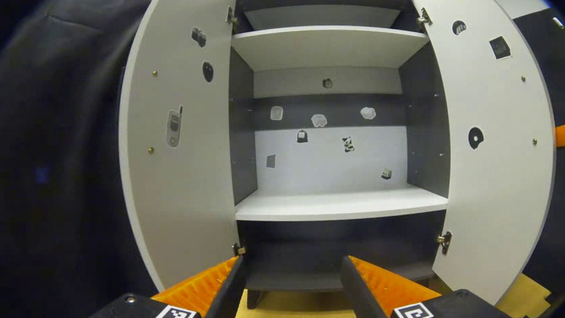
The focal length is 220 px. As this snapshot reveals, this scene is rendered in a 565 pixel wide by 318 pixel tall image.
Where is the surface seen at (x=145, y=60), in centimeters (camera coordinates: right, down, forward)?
(-14.3, -11.7, 17.1)

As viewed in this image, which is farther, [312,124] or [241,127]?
[312,124]

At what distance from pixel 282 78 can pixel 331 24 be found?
0.922ft

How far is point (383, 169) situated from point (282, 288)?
0.488 metres

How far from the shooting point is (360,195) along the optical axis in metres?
0.521

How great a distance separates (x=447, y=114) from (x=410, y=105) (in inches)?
8.59

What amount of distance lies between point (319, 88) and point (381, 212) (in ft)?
1.529

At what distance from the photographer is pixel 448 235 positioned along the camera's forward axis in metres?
0.324

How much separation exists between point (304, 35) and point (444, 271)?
68.6cm

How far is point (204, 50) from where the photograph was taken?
296mm

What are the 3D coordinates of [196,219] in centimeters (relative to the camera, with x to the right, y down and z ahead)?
(-11.8, 9.3, 27.1)

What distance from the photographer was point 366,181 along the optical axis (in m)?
0.639

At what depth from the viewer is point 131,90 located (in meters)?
0.160

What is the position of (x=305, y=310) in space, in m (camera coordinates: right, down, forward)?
(0.055, 0.446, 0.435)

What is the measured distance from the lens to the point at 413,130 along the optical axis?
55.6 cm

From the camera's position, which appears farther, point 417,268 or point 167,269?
point 417,268

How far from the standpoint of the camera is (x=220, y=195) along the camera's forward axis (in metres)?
0.355

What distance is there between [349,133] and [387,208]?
1.079 feet

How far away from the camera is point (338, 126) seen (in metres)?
0.641

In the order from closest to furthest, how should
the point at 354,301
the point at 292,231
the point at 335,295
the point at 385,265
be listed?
the point at 354,301 < the point at 385,265 < the point at 335,295 < the point at 292,231

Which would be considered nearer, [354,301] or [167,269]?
[354,301]

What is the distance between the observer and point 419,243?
473 millimetres

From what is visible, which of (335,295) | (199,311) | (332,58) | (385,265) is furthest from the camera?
(332,58)
